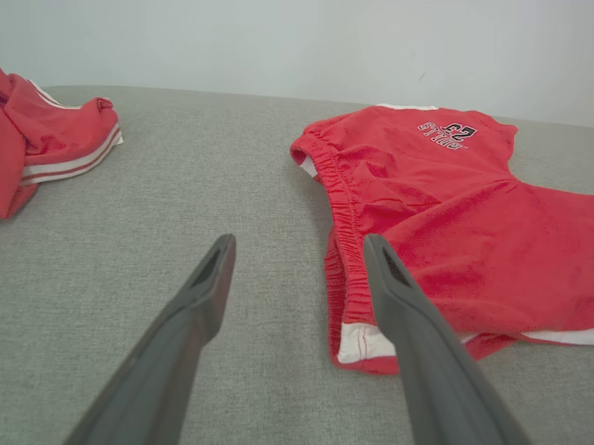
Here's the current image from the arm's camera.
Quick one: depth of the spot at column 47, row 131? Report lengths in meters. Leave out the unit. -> 0.229
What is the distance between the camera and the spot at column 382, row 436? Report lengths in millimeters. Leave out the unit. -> 161
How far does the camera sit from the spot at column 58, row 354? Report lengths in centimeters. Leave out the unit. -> 16.5
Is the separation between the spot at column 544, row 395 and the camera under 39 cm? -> Yep
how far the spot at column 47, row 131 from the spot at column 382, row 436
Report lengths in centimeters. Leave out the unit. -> 29.1
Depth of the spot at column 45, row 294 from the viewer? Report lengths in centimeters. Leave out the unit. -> 18.4
